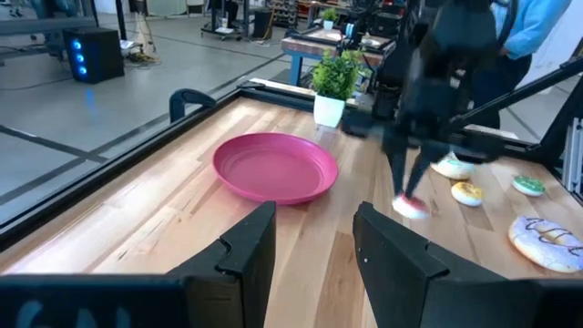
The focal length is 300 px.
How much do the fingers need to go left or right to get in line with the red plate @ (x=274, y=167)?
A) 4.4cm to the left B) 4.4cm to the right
A)

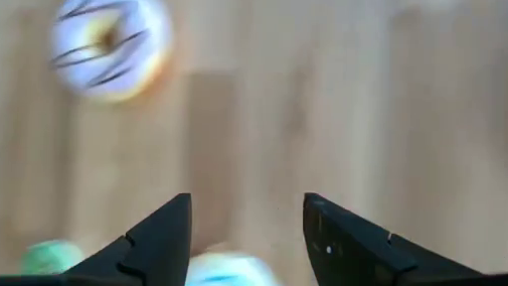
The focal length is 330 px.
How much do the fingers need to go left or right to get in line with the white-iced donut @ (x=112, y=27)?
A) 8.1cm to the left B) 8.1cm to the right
A)

